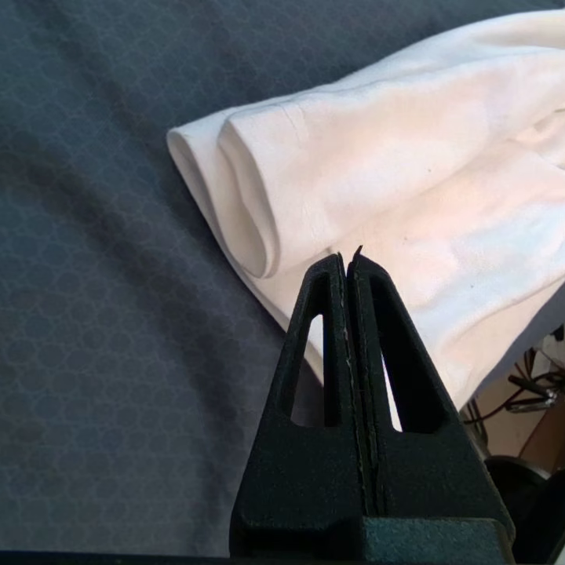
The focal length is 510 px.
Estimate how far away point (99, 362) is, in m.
0.154
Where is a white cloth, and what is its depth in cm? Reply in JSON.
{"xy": [482, 158], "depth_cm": 26.6}
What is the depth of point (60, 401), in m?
0.148
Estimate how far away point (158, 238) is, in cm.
16.3
